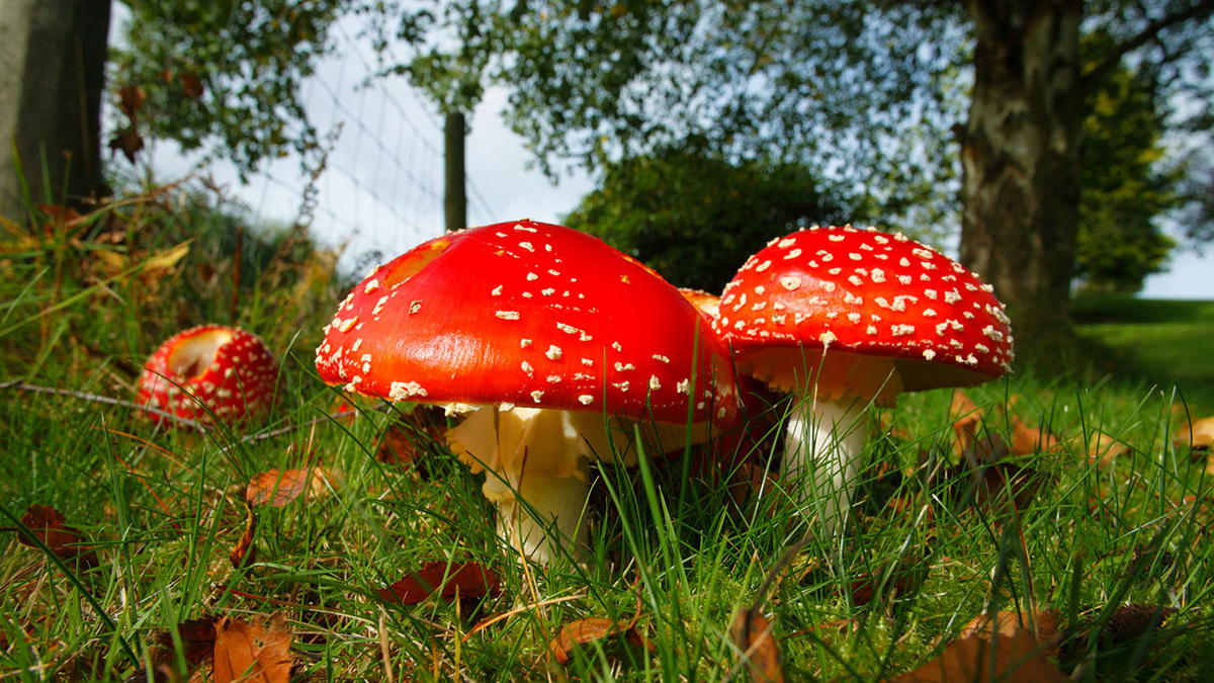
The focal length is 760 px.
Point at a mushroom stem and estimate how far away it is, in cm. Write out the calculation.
Location: (825, 456)
Edges: (824, 536), (827, 399)
Span in the image = sqrt((827 - 824)^2 + (536 - 399)^2) = 137 px
Actual span ≈ 5.1 cm
Distance from the camera = focal length * actual span / span in the image = 760 * 5.1 / 137 = 28.3 cm
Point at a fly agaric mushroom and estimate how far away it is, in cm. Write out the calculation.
Location: (534, 362)
Edges: (341, 308), (734, 417)
Span in the image = sqrt((734 - 341)^2 + (417 - 308)^2) = 408 px
Actual span ≈ 12.2 cm
Distance from the camera = focal length * actual span / span in the image = 760 * 12.2 / 408 = 22.7 cm
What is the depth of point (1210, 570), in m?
0.23
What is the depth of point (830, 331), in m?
0.25
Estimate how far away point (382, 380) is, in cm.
21.6
